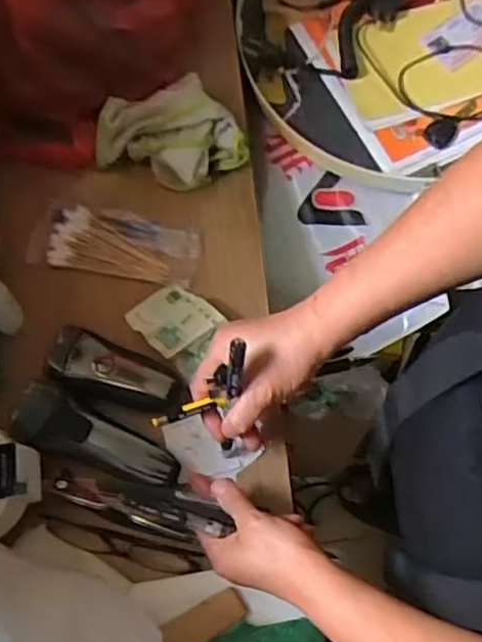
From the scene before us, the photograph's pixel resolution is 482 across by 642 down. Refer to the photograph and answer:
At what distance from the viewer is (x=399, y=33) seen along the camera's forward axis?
77.2 cm

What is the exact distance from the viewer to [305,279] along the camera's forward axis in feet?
2.251

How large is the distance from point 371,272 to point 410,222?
0.038m

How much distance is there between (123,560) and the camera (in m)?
0.500

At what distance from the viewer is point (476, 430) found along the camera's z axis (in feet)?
1.107

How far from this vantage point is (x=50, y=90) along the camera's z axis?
25.55 inches

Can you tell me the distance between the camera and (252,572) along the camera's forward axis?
16.62 inches

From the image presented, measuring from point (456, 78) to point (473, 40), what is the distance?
0.150ft

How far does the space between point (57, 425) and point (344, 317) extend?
249 millimetres

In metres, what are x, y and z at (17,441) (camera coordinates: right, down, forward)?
(-0.183, 0.104, 0.516)

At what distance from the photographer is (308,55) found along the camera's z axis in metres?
0.760

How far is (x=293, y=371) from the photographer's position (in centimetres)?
45.5

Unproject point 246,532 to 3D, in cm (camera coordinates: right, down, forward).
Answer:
(0.4, 15.7, 43.7)

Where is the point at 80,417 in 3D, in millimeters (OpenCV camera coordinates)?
(-132, 85, 522)

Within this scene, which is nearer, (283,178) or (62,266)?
(62,266)

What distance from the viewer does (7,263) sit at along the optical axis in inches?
24.75

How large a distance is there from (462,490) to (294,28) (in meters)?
0.589

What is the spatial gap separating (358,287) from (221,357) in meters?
0.113

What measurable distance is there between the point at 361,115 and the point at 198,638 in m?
0.544
